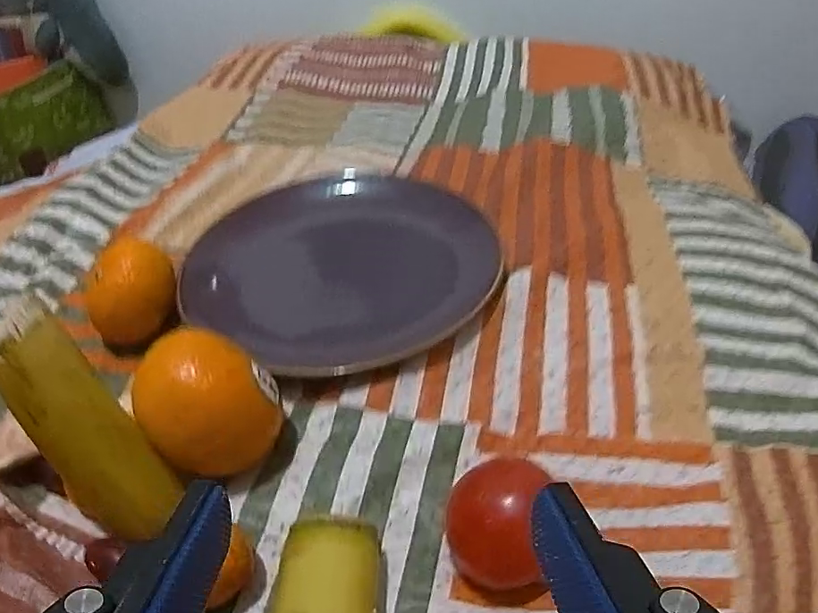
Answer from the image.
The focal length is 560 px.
<question>With the camera turned upside down around its lens axis, which side of the red tomato at (490, 505) would the big orange at (206, 407) be on, left or right?</question>
<answer>right</answer>
<question>If the arm carries something sideways from the big orange at (206, 407) to the red tomato at (490, 505), which direction does it move across the picture, right or left?</question>
<answer>right</answer>
<question>With y growing downward, would a filter keeping objects whose y is greater than the y of the red tomato at (490, 505) keep the big orange at (206, 407)?</question>
<answer>no</answer>
